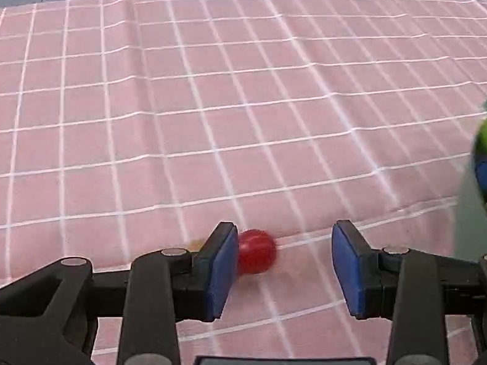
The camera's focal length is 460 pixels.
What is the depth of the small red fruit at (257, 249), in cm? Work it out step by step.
True size ≈ 2.7 cm
Edge pixels: (257, 229), (257, 274)
Size in pixels = 274 - 229 = 45 px
Depth = focal length · true size / size in pixels = 460 · 2.7 / 45 = 27.6 cm
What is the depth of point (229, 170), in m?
0.326
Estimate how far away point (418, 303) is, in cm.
7.9
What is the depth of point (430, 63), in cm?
48.8
